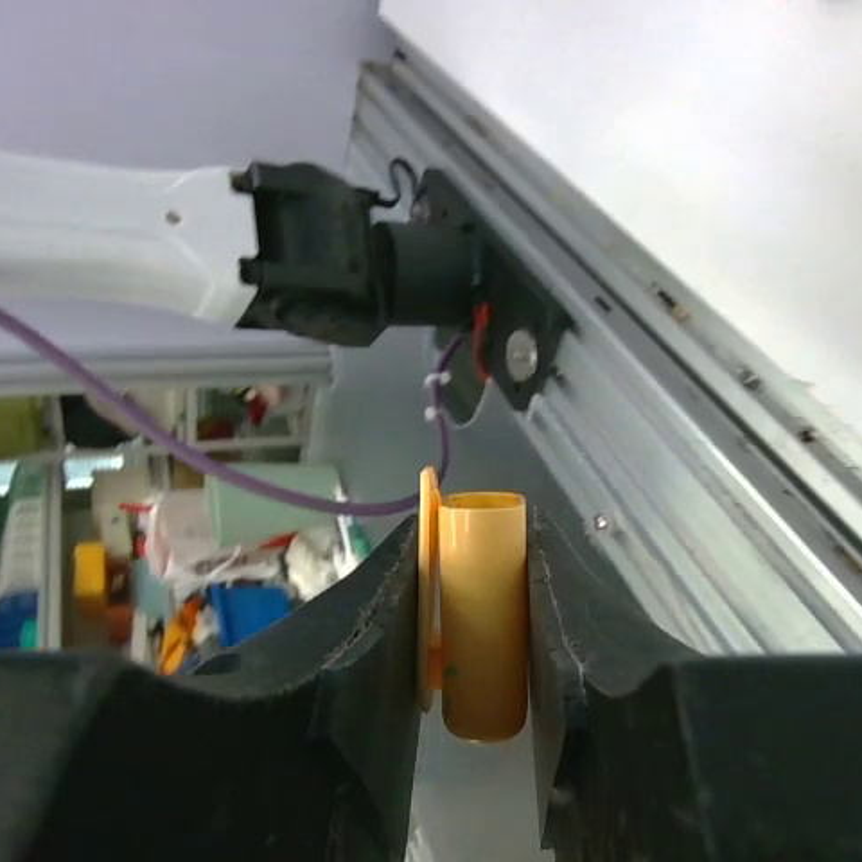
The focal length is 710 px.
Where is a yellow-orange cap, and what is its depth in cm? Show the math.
Location: (482, 647)
Edge pixels: (474, 492), (474, 742)
Apparent size = 742 - 492 = 250 px
Real size ≈ 4.1 cm
Distance = focal length * real size / apparent size = 710 * 4.1 / 250 = 11.6 cm
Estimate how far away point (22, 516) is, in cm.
259.8
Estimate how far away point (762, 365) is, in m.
0.26
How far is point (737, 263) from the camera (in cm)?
26.1
